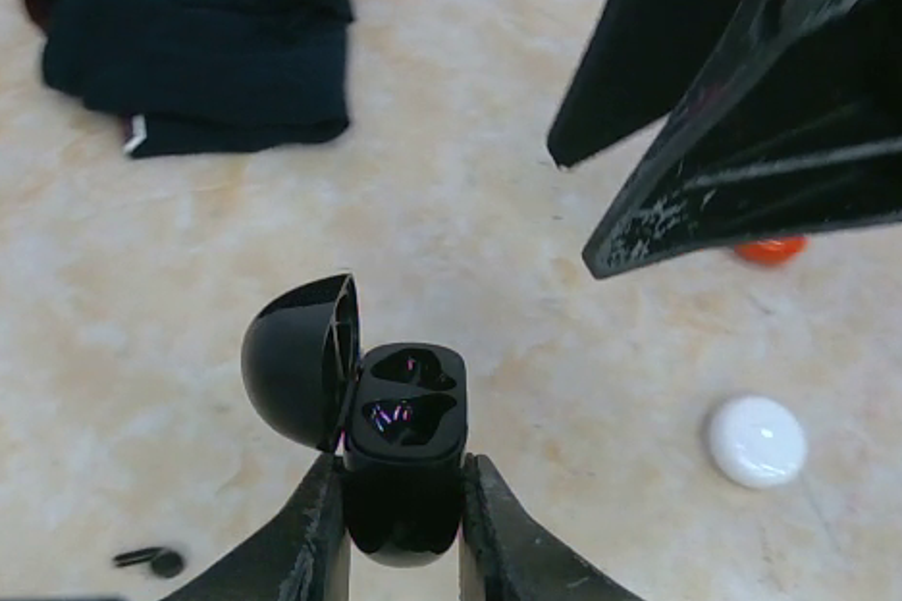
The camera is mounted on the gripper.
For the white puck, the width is 47 mm.
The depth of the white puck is 377 mm.
